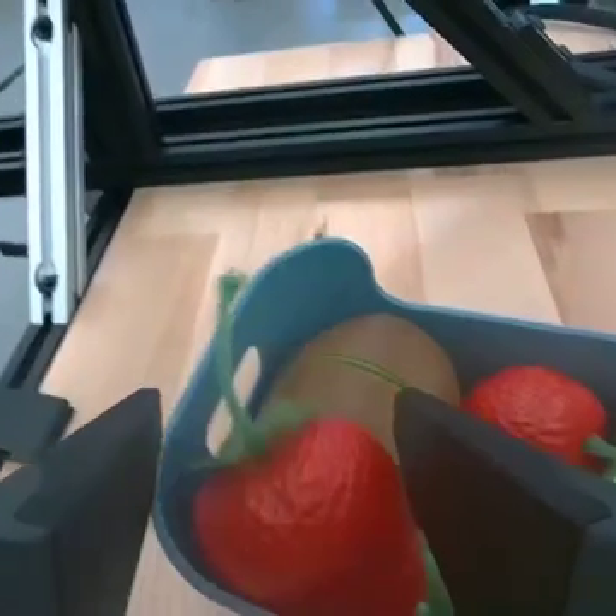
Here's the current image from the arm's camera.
Give the straight-line distance between the red strawberry at pixel (529, 399) and the tool tip. Use a full sentence. The red strawberry at pixel (529, 399) lies roughly 7 cm from the fingertips.
